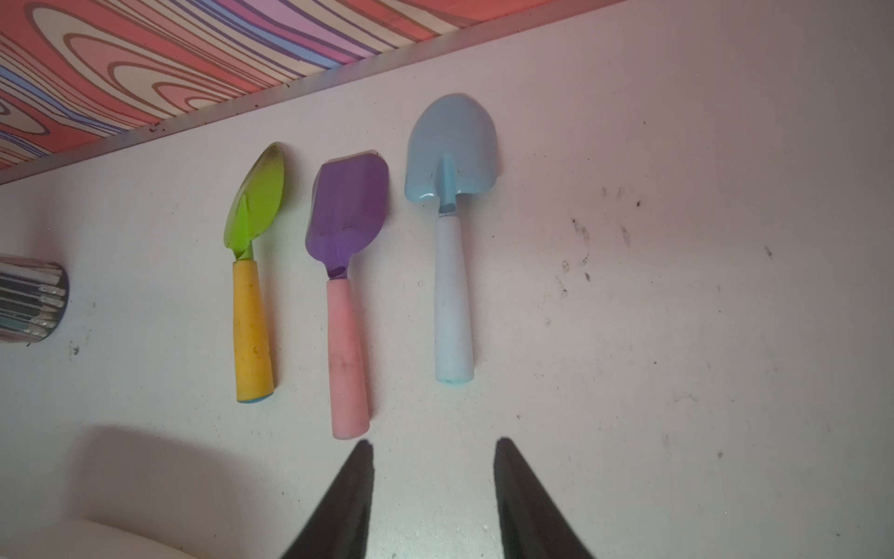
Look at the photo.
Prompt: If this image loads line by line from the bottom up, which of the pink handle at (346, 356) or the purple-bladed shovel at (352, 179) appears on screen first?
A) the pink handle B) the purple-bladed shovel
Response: A

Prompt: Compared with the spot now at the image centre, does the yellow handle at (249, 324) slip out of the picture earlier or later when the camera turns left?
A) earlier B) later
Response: B

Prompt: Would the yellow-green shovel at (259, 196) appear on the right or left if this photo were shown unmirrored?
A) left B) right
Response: A

